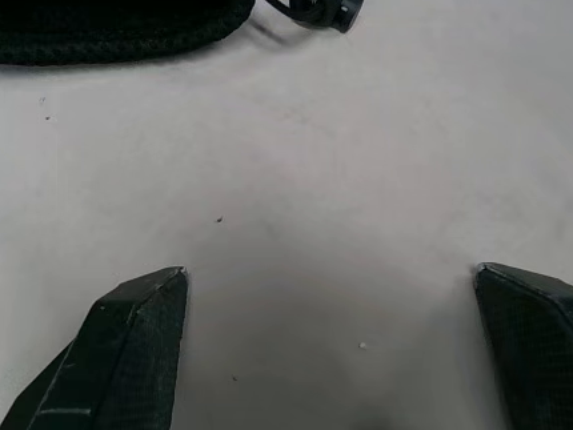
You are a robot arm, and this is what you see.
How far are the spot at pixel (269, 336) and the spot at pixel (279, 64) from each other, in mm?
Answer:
77 mm
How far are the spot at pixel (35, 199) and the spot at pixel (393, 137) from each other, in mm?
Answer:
84 mm
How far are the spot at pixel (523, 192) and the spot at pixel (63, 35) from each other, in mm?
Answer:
121 mm
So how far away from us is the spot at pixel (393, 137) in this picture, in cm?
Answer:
12.6 cm
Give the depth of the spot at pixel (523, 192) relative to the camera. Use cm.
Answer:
11.7 cm
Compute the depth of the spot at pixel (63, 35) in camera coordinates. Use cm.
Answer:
14.0 cm
